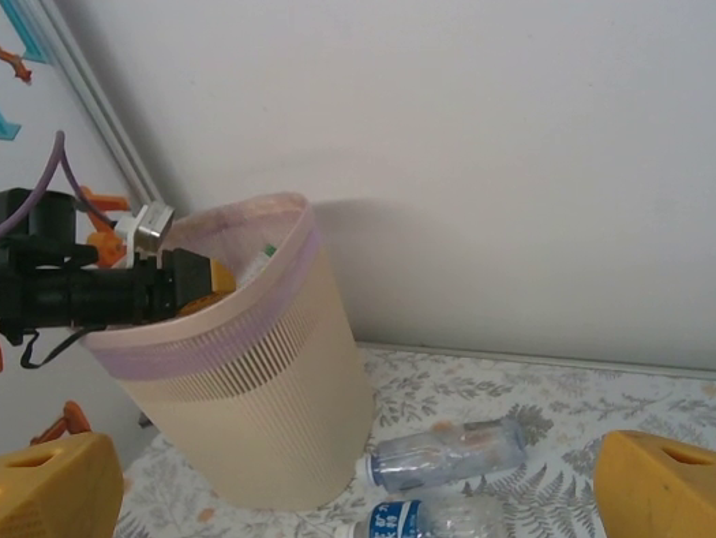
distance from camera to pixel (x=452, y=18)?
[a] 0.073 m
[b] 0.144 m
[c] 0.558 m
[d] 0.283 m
c
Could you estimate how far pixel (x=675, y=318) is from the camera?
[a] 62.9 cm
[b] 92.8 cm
a
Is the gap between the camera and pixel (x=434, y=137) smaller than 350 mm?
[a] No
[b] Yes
a
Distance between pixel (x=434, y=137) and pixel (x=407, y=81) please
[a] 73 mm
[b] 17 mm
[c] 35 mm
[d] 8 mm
a
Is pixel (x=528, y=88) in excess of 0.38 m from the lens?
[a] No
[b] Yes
b
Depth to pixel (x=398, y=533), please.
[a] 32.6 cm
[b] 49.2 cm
b
